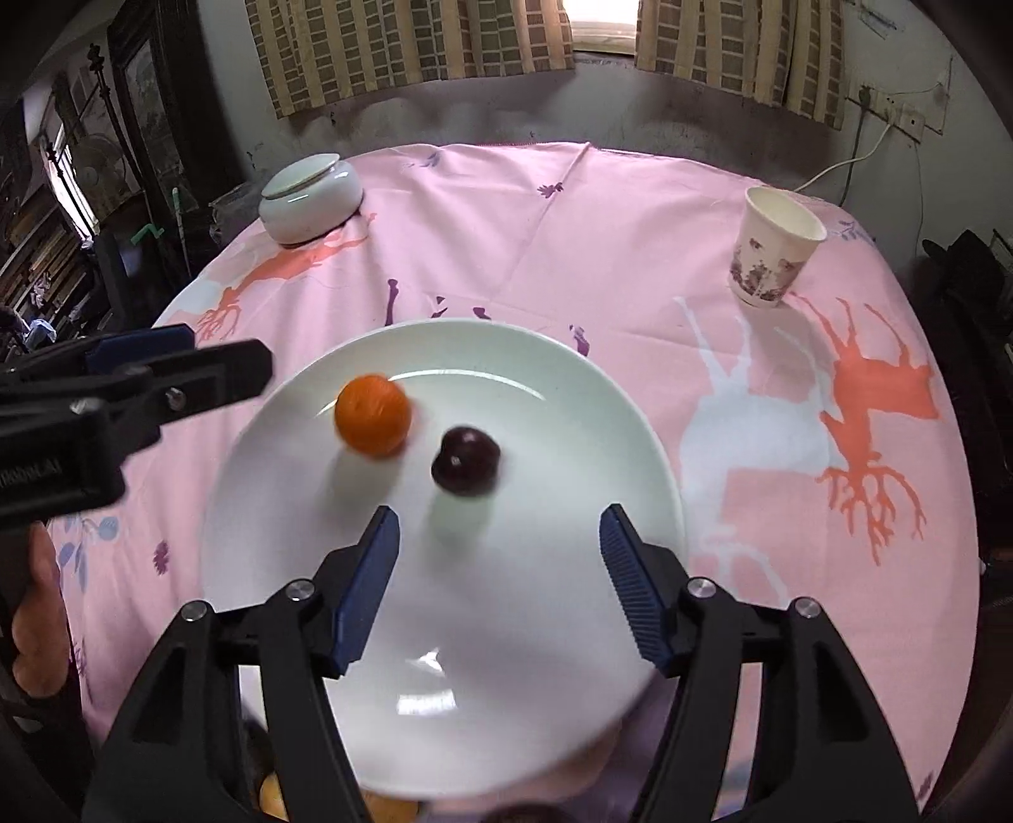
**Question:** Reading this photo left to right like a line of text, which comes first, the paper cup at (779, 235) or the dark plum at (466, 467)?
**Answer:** The dark plum.

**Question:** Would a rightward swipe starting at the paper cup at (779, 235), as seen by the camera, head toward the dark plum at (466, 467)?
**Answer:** No.

